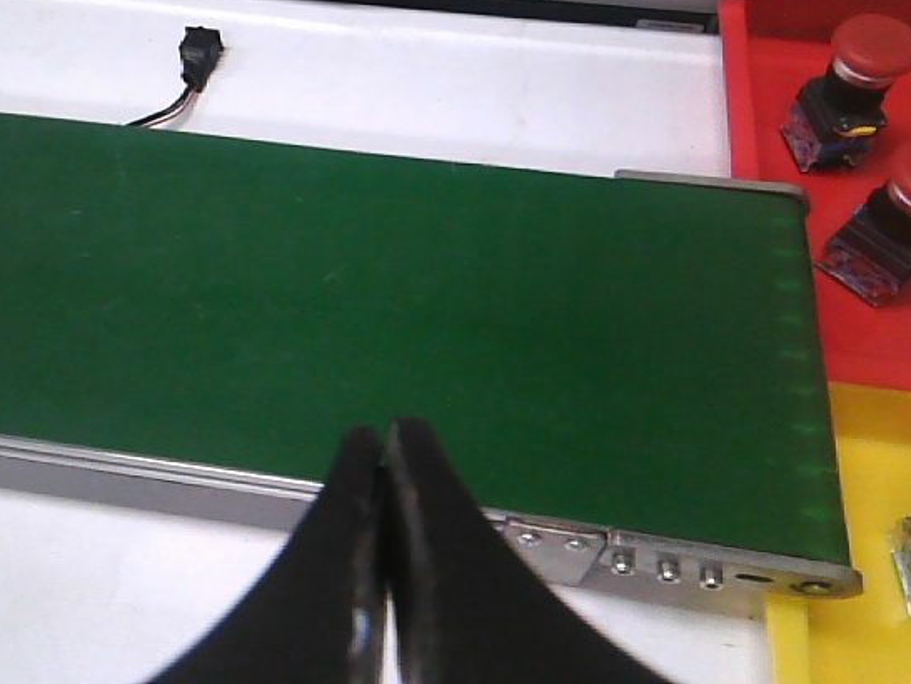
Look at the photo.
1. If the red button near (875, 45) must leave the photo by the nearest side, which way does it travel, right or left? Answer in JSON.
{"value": "right"}
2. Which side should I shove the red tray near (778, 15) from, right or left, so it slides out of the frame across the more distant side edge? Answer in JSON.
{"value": "right"}
